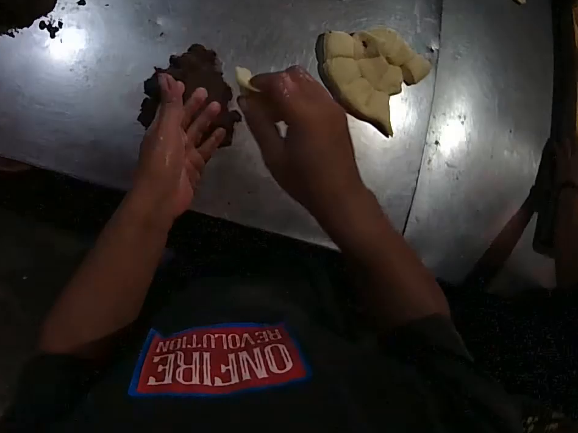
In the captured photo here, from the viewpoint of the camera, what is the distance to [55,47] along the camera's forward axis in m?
0.476

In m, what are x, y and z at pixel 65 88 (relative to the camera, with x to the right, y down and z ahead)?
(-0.340, -0.204, 0.486)

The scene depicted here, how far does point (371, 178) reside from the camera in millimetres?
638

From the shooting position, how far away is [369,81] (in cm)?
58.8

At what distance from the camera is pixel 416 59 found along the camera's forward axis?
62.1 centimetres

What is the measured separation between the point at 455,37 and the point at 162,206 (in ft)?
2.226

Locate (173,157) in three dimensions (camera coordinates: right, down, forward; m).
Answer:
(-0.109, -0.057, 0.341)

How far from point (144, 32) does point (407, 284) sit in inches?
20.86

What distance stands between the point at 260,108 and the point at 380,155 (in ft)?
1.231

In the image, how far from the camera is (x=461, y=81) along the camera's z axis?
66.6 cm

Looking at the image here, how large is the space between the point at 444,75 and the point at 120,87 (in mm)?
592

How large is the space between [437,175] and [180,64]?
49.2cm

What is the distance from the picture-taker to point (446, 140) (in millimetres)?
665

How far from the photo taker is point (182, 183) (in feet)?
1.176

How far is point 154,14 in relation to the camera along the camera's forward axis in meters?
0.529

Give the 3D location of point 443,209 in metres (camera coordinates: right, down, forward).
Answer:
(0.302, -0.011, 0.680)

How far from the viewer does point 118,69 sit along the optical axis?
51.0cm

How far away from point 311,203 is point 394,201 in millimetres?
379
